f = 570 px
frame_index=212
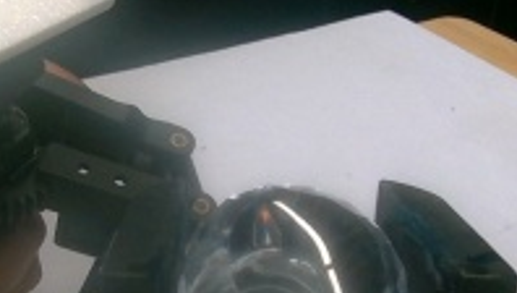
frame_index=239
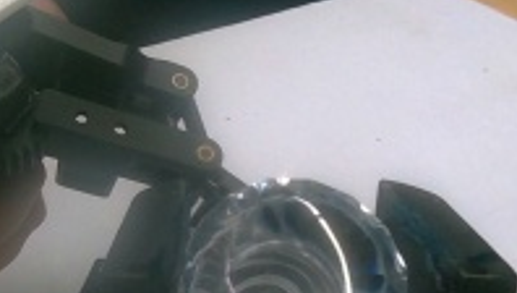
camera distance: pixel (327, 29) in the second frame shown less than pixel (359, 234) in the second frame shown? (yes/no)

no

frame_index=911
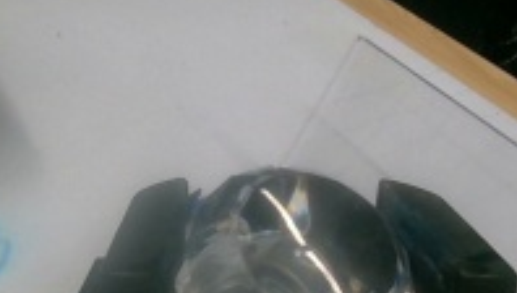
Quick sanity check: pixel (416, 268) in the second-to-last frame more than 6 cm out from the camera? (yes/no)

yes

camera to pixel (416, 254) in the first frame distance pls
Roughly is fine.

Looks like 9 cm.

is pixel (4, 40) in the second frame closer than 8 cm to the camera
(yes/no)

no

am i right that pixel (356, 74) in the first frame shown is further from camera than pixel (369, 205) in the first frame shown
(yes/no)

yes

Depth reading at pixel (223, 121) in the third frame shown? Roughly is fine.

Looks like 37 cm.

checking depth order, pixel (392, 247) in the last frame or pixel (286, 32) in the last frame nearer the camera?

I'd say pixel (392, 247) in the last frame.

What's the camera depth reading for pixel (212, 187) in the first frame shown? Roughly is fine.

34 cm, roughly.

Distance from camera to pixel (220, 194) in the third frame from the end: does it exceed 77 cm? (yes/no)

no

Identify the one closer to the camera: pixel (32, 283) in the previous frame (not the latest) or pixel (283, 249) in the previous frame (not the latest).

I'd say pixel (283, 249) in the previous frame (not the latest).

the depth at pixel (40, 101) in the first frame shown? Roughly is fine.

Approximately 15 cm.

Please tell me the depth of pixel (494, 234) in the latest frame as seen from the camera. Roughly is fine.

The camera is 25 cm from pixel (494, 234) in the latest frame.

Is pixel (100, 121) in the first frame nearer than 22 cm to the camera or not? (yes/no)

yes

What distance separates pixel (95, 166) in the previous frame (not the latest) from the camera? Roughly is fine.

Roughly 15 cm.

